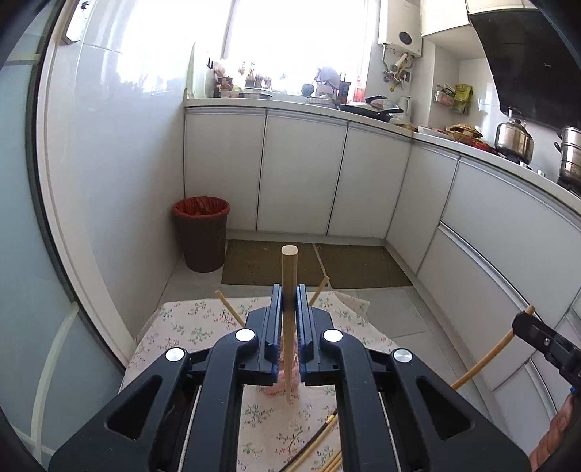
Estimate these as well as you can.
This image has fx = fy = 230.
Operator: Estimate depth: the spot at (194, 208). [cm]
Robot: The spot at (194, 208) is at a depth of 102.3 centimeters.
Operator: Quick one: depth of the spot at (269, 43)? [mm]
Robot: In this image, the depth of the spot at (269, 43) is roughly 1210 millimeters.
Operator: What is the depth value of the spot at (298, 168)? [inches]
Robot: The spot at (298, 168) lies at roughly 42.6 inches from the camera.
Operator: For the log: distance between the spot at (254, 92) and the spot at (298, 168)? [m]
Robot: A straight line from the spot at (254, 92) to the spot at (298, 168) would be 0.692 meters long.
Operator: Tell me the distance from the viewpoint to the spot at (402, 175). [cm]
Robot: Measured from the camera, the spot at (402, 175) is 114.6 centimeters away.
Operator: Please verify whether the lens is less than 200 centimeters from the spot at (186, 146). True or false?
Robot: true
